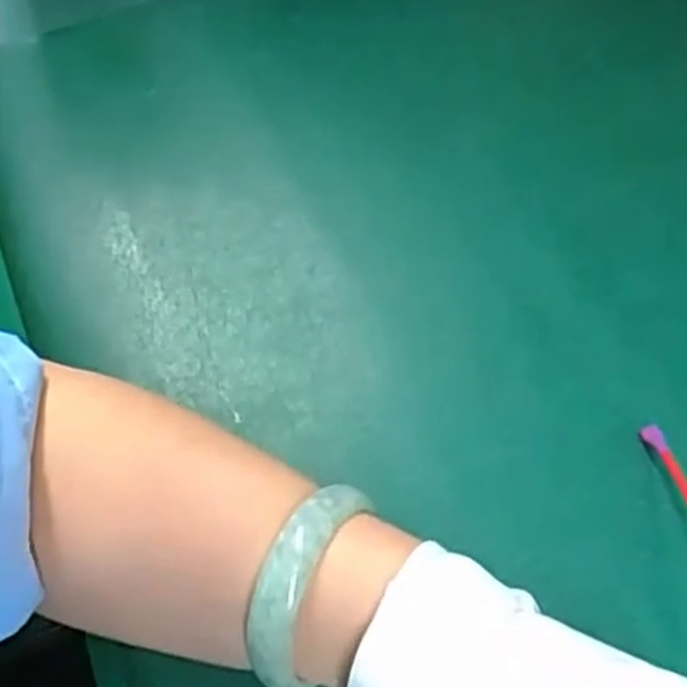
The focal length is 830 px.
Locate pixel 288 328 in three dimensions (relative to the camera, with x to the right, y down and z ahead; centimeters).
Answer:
(-2.5, -0.8, 39.0)

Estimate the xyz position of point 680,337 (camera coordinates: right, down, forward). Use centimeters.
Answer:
(15.5, -0.3, 37.0)

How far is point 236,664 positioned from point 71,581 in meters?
0.063

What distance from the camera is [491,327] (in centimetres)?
38.4

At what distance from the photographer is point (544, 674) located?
0.799ft

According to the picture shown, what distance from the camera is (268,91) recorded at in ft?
1.517

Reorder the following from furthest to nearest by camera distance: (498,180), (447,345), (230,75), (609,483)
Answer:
1. (230,75)
2. (498,180)
3. (447,345)
4. (609,483)

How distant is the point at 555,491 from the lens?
0.351m

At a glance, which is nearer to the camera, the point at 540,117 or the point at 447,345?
the point at 447,345

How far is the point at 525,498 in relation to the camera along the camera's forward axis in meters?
0.352

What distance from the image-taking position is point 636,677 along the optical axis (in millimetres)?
237

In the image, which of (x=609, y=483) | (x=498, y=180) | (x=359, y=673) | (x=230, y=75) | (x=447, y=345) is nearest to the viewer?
(x=359, y=673)

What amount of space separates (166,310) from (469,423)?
0.153 meters

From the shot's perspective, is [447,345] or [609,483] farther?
[447,345]

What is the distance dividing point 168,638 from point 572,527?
0.537 feet

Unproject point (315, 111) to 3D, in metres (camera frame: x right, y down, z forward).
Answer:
(-0.015, -0.131, 0.456)

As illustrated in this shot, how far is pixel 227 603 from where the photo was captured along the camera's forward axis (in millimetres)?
286

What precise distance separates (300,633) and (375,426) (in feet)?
0.378

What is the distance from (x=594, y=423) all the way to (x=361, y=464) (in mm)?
103

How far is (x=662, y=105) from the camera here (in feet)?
1.425

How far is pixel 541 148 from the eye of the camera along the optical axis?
429 millimetres

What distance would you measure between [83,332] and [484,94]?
0.816ft
